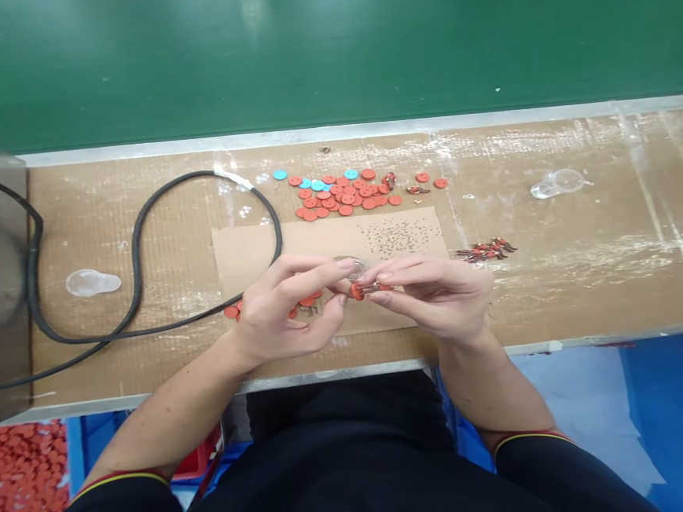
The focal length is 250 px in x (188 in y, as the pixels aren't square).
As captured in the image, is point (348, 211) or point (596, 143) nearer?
point (348, 211)

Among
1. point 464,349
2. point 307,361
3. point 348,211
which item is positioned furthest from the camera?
point 348,211

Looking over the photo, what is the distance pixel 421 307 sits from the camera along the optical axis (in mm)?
185

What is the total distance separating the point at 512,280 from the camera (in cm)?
34.4

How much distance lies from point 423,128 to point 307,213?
9.03 inches

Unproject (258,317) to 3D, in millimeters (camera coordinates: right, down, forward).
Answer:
(-53, 52, 146)

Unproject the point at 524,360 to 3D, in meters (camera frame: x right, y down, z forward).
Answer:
(0.394, 0.307, 0.582)

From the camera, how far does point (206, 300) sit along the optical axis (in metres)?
0.274

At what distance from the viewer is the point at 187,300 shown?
272mm

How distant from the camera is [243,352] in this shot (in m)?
0.180

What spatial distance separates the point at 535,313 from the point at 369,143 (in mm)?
362

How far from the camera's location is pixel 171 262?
278mm

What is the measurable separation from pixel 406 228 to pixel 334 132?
0.203 m

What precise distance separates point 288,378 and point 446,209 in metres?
0.346

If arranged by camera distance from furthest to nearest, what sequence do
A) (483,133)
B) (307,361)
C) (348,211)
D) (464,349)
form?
(483,133)
(348,211)
(307,361)
(464,349)

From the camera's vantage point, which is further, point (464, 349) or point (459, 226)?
point (459, 226)

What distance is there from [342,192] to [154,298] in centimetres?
29.3

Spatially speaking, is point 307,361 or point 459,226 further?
point 459,226

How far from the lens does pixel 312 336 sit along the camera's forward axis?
173 millimetres

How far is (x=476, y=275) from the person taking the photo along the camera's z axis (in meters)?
0.189

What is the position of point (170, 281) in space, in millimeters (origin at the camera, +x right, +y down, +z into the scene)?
(-211, 41, 274)

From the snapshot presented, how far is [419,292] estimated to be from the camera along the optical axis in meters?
0.234

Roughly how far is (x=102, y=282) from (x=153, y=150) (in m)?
0.235
